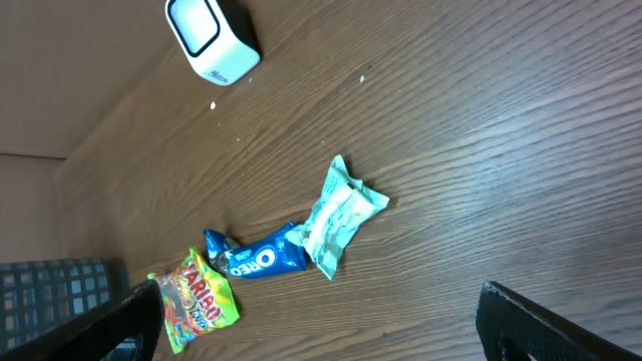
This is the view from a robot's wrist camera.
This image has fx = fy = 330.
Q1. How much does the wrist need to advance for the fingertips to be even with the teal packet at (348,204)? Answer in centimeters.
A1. 22.6 cm

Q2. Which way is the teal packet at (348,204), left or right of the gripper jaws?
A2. right

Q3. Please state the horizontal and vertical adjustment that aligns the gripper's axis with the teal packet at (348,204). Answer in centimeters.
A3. right 3.0 cm, down 9.3 cm

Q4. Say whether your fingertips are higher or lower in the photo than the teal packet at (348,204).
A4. lower

